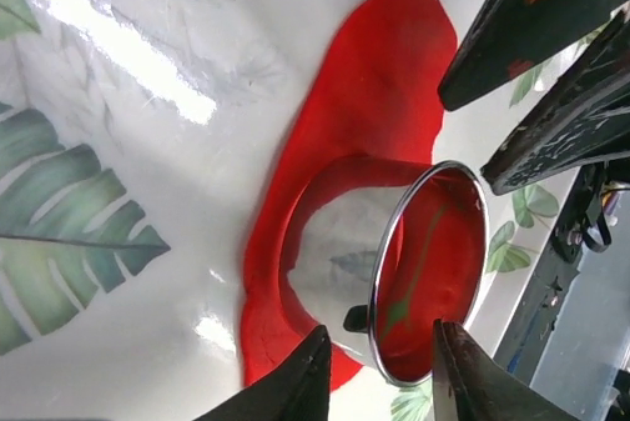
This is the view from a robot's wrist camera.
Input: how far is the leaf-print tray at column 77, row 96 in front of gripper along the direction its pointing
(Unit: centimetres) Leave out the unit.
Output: 1.8
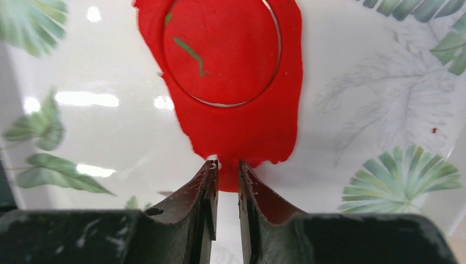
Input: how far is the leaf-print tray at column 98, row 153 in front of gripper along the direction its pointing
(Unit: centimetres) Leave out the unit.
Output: 2.2
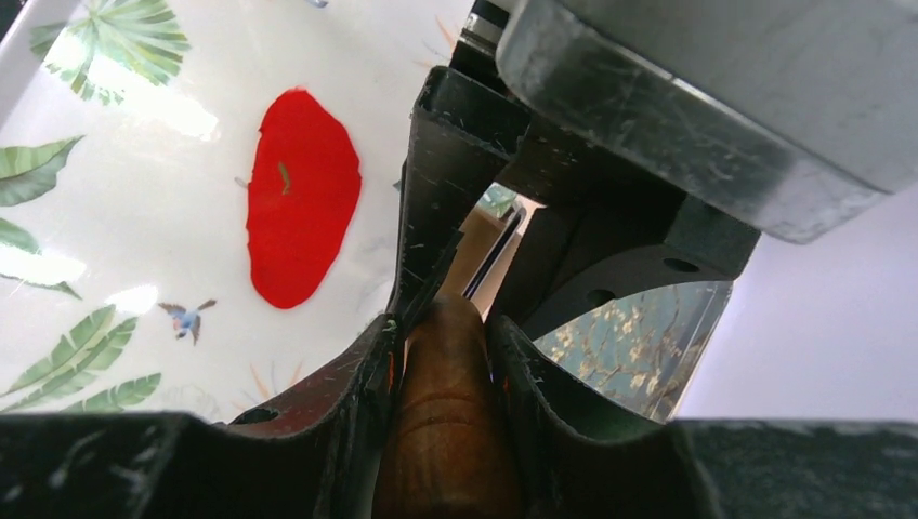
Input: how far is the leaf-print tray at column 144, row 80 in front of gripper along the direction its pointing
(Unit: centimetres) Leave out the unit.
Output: 16.8
